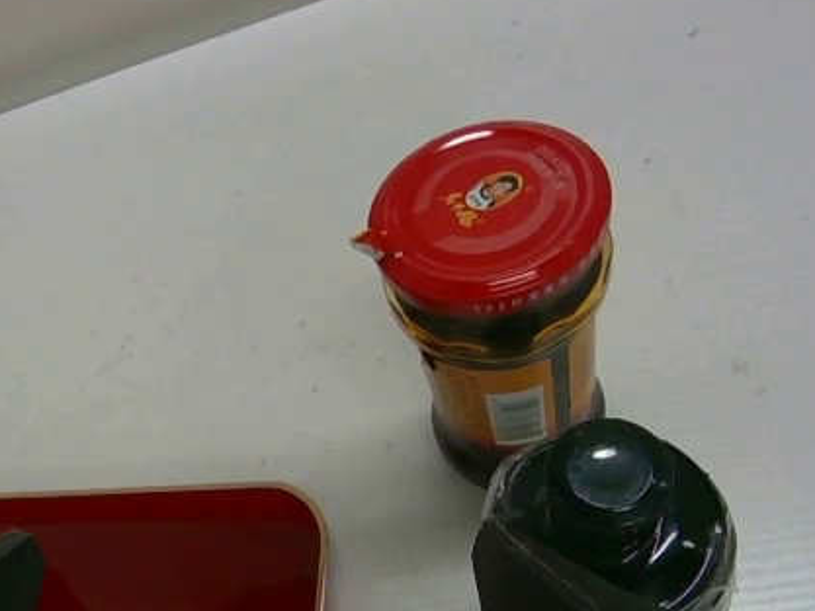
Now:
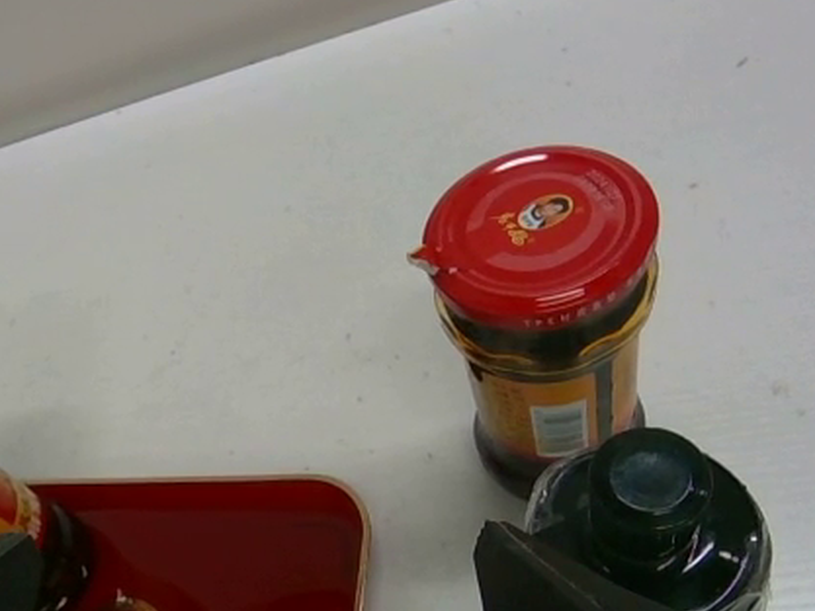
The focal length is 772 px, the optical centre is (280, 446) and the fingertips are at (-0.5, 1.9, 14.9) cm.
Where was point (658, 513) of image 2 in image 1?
[618, 509]
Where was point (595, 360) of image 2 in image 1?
[550, 345]
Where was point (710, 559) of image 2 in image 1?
[673, 548]
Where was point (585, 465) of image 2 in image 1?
[542, 458]
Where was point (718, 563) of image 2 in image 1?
[681, 553]
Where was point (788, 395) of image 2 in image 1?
[748, 372]
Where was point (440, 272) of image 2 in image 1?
[386, 257]
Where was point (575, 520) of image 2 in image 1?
[533, 516]
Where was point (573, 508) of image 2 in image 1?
[531, 503]
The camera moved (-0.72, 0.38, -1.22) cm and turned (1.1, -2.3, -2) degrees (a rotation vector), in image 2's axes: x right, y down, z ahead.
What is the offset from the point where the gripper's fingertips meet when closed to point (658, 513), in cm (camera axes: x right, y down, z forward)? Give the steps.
Same point in image 1: (618, 509)
Lens distortion: small
Without the rotation = (618, 509) rotated by (-1.1, 2.3, 2) degrees = (654, 538)
Disparity in y = 538 - 513 = 25 px
Pixels from centre = 538 - 446 = 92 px
Depth = (focal length * move down - pixels from centre * move ahead) / disparity = (772 * 0.38 - 92 * (-1.22)) / 25 = (293.36 - (-112.24)) / 25 = 405.6 / 25 = 16.2 cm
Right of the camera = (x - centre x) * depth / focal length = (658 - 280) * 16.2 / 772 = 7.9 cm
Down from the camera = (y - centre y) * depth / focal length = (513 - 446) * 16.2 / 772 = 1.4 cm
Offset = (right, down, depth) - fingertips = (7.9, 1.4, 16.2) - (-0.5, 1.9, 14.9) = (8.4, -0.5, 1.3) cm
Between the fingers? no
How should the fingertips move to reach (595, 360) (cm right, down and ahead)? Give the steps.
Same point in image 1: (550, 345)
Lens distortion: small
Without the rotation = (550, 345) rotated by (-1.1, 2.3, 2) degrees = (588, 369)
Disparity in y = 369 - 360 = 9 px, too small to triangulate
Depth: about 22.9 cm
Right of the camera = (x - centre x) * depth / focal length = (595 - 280) * 22.9 / 772 = 9.3 cm
Down from the camera = (y - centre y) * depth / focal length = (360 - 446) * 22.9 / 772 = -2.6 cm
Offset = (right, down, depth) - fingertips = (9.3, -2.6, 22.9) - (-0.5, 1.9, 14.9) = (9.8, -4.5, 8.0) cm
Between the fingers? no
